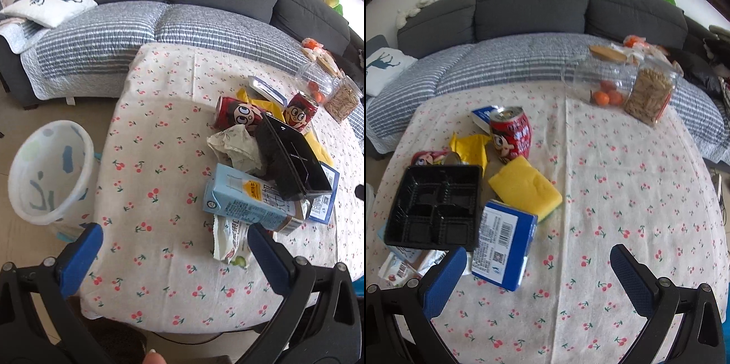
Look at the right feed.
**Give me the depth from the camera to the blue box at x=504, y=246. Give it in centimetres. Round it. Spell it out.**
seventeen centimetres

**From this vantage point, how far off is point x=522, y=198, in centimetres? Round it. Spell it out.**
twenty-one centimetres

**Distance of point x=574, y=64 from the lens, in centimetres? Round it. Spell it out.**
thirty-nine centimetres

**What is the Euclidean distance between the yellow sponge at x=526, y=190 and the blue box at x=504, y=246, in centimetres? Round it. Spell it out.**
seven centimetres

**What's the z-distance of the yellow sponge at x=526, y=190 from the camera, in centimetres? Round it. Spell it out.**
twenty-one centimetres

